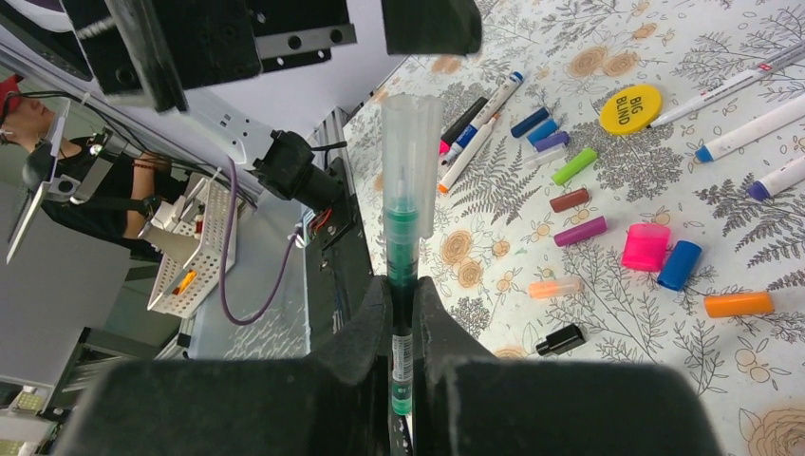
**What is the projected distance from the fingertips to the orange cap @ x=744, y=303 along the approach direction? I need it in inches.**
1.5 in

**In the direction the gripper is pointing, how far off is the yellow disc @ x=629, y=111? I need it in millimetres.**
227 mm

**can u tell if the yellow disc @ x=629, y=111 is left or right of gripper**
Right

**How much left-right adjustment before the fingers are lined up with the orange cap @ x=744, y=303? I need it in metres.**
0.195 m right

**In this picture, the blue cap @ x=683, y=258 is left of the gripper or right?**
Right

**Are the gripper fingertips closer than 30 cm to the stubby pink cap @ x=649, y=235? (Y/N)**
Y

